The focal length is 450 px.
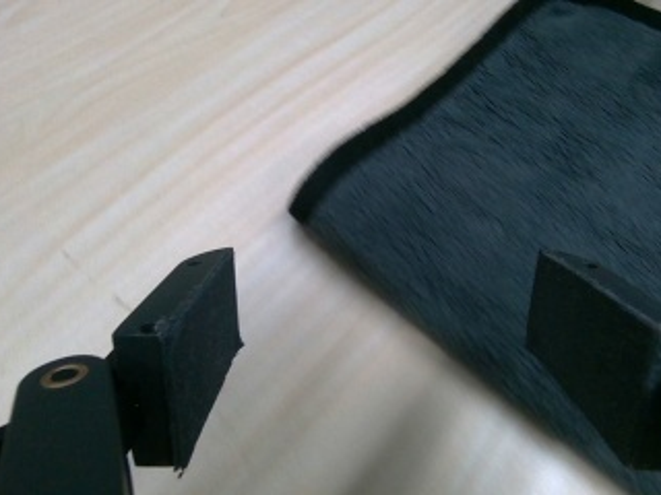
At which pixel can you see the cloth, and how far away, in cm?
(577, 155), 17.0 cm

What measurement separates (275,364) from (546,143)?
0.13 metres

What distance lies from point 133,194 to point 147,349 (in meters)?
0.11

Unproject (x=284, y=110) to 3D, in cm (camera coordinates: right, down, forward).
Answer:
(-1.9, -5.8, 18.9)

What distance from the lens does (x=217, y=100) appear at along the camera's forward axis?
0.19 meters

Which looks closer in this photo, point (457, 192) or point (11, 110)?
point (457, 192)

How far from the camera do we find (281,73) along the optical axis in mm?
200

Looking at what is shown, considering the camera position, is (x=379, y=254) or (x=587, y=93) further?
(x=587, y=93)

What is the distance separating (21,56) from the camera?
0.674 ft

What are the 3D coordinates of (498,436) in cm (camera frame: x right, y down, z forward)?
(4.8, 5.4, 12.5)

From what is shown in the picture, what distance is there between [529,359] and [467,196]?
6.1 cm

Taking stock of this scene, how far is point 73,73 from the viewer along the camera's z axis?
0.655 ft

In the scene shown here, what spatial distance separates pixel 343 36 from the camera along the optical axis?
215 millimetres

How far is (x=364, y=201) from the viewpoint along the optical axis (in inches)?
6.16

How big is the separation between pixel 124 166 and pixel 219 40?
0.08m

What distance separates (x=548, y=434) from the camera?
12.5 centimetres

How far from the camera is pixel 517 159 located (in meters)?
0.17

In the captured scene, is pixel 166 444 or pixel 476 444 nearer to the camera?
pixel 166 444
